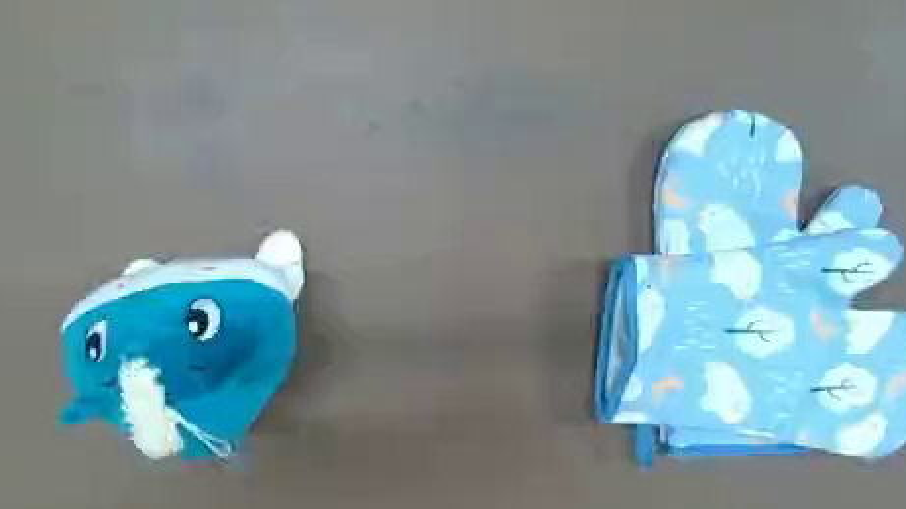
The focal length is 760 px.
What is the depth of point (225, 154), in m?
0.567
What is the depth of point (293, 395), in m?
0.599
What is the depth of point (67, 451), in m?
0.604
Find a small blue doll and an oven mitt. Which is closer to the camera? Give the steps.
Small blue doll: pixel (181, 360), depth ≈ 40.2 cm
Oven mitt: pixel (753, 317), depth ≈ 55.2 cm
Depths: 40.2 < 55.2
Answer: small blue doll
